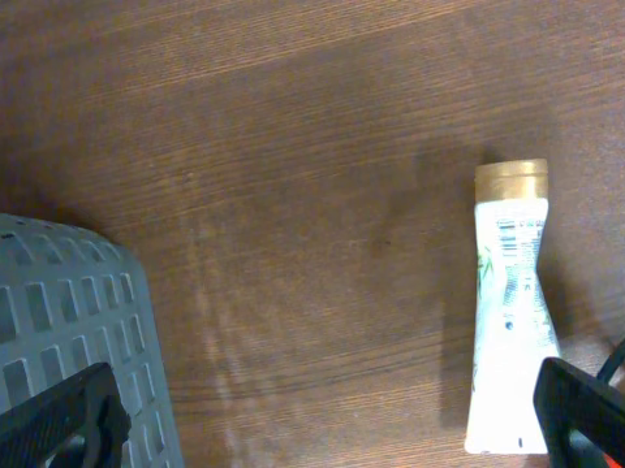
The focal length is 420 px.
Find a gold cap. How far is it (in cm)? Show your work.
Position in the image: (514, 180)
Edges: (476, 182), (547, 178)
Span in pixels = sqrt((547 - 476)^2 + (182 - 178)^2) = 71 px
True span ≈ 4.7 cm
Depth = focal length * true span / span in pixels = 420 * 4.7 / 71 = 27.8 cm
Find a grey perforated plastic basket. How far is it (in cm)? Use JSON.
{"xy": [31, 303], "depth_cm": 21.4}
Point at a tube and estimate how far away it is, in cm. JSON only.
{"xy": [514, 326], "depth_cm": 29.6}
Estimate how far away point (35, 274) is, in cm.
22.2
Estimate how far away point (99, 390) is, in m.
0.089
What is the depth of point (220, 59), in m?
0.357
